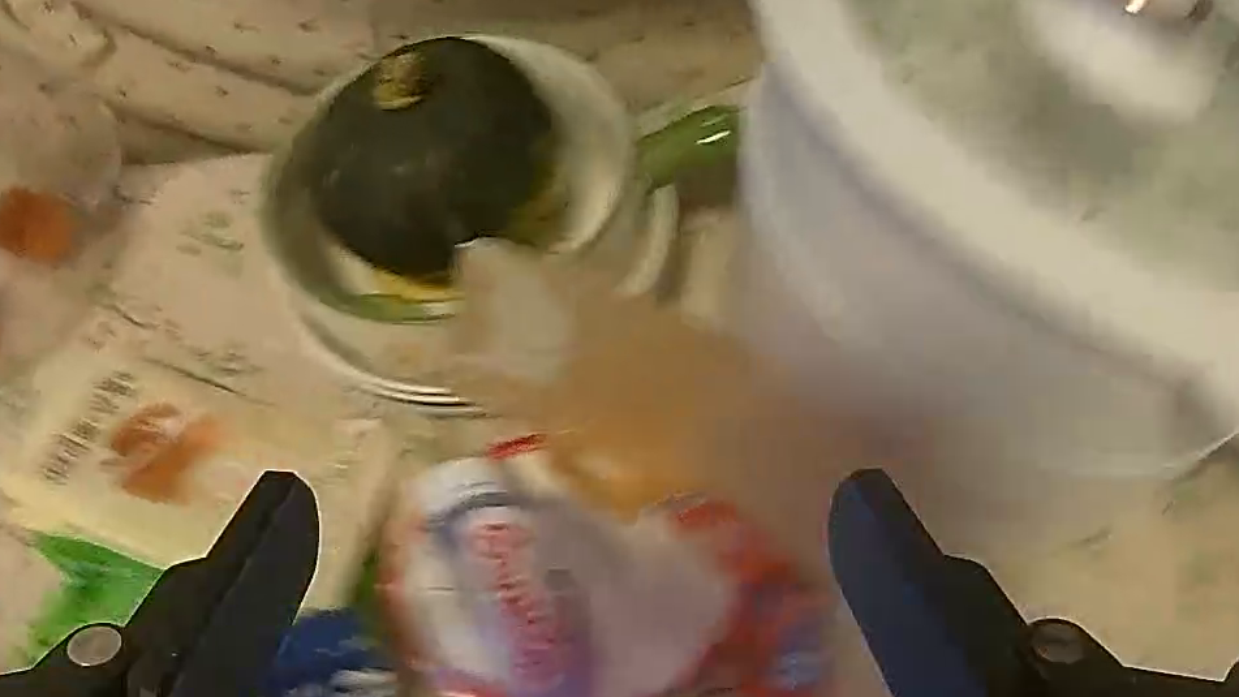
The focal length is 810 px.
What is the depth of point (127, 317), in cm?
35.5
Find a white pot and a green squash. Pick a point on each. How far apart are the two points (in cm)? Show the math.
White pot: pixel (1065, 232), depth ~ 14.7 cm
Green squash: pixel (435, 150), depth ~ 26.8 cm
Offset across the image ~ 15.4 cm
Depth offset = 26.8 - 14.7 = 12.1 cm
Distance = sqrt(offset across the image**2 + depth offset**2) = sqrt(15.4**2 + 12.1**2) = 19.6 cm
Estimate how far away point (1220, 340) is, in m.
0.130
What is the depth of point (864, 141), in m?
0.167
